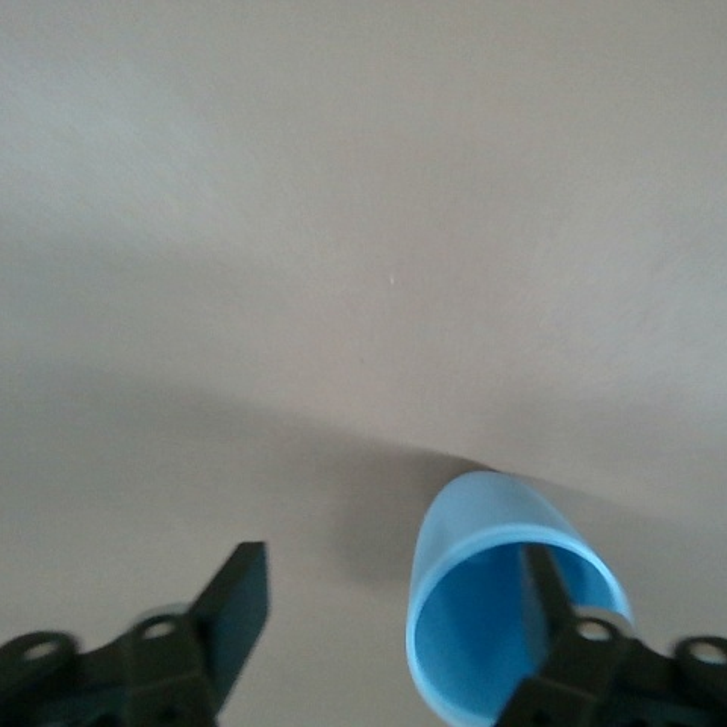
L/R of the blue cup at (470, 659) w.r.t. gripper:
right
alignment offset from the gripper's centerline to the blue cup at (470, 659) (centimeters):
2.6 to the right and 5.5 down
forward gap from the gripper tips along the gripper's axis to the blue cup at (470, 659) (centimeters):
5.6
